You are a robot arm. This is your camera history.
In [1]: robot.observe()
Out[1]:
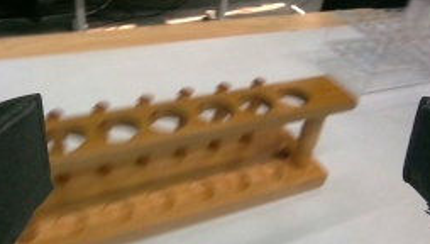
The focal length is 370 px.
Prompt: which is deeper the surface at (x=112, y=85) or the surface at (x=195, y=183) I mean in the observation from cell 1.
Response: surface at (x=112, y=85)

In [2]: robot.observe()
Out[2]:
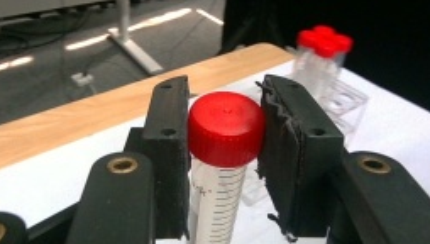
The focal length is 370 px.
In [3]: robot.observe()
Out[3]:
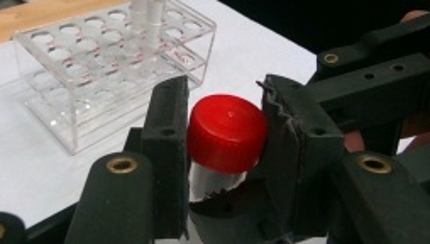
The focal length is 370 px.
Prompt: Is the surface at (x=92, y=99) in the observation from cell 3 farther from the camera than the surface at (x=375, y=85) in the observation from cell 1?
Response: no

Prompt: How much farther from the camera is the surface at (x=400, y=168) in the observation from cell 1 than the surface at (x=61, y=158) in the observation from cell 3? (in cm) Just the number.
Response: 5.9

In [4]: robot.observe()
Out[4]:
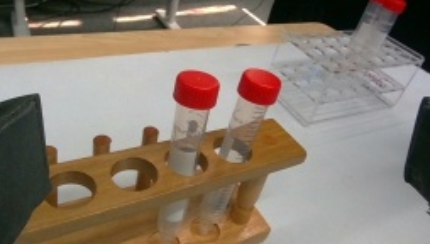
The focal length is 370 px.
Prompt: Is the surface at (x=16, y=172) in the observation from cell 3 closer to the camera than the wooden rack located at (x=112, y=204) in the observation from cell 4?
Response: no

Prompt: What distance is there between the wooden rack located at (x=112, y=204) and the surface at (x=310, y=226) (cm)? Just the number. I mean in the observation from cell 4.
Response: 18.3

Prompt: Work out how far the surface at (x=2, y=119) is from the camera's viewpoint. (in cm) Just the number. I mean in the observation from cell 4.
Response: 6.7

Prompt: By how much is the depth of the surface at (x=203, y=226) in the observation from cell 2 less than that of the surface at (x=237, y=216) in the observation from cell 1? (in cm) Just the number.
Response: 16.8

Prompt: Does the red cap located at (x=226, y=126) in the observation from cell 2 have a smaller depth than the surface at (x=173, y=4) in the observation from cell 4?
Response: yes

